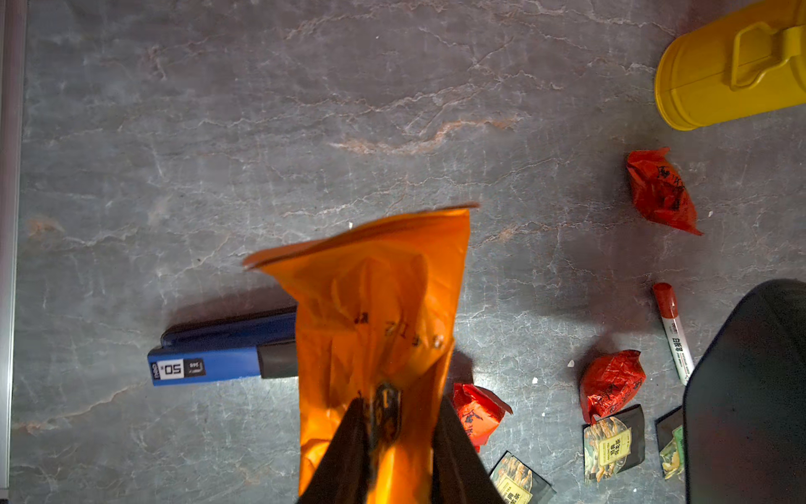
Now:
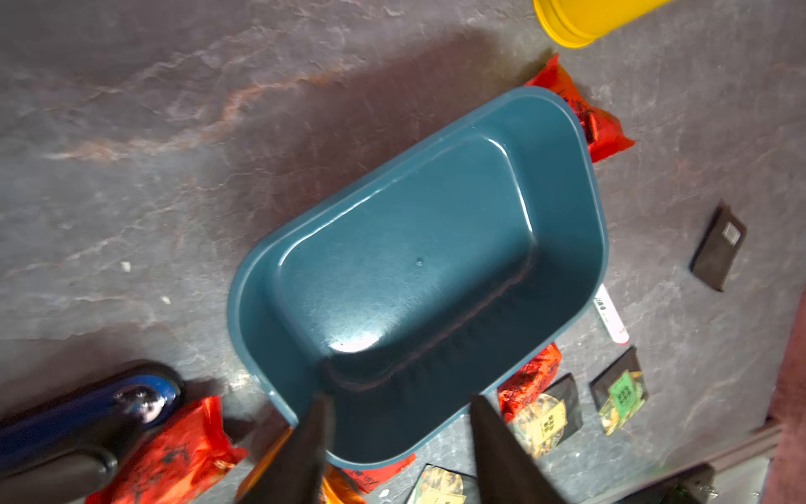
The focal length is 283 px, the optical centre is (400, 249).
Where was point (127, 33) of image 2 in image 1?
[396, 77]
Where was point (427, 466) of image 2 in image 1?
[507, 454]
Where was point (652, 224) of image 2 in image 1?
[728, 286]
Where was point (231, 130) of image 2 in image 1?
[437, 147]
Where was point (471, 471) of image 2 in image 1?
[541, 472]
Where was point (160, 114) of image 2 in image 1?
[399, 129]
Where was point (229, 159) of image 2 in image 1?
[431, 167]
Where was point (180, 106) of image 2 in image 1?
[411, 126]
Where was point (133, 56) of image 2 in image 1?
[395, 91]
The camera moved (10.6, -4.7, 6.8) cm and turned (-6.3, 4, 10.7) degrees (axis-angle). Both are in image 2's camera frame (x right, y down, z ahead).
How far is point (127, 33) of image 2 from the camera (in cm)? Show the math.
Same point in image 1: (396, 77)
Lens distortion: small, but non-square pixels can throw off triangulation
Depth: about 15.9 cm
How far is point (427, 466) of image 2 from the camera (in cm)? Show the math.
Same point in image 1: (507, 454)
Lens distortion: small, but non-square pixels can throw off triangulation
Depth: about 28.4 cm
